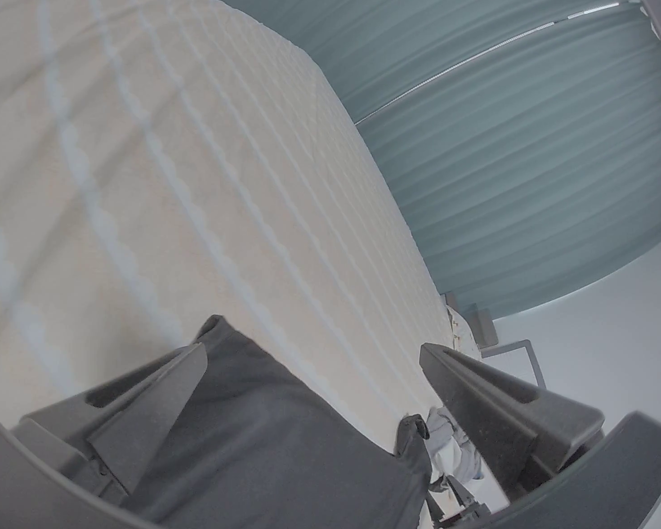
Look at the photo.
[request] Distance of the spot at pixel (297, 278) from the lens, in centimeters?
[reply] 29.6 cm
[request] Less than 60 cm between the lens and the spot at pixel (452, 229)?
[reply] No
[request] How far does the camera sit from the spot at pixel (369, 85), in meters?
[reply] 1.117 m
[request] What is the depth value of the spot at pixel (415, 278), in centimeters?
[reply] 89.5 cm
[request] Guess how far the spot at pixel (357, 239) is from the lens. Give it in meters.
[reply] 0.514 m
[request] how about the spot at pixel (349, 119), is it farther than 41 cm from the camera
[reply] Yes
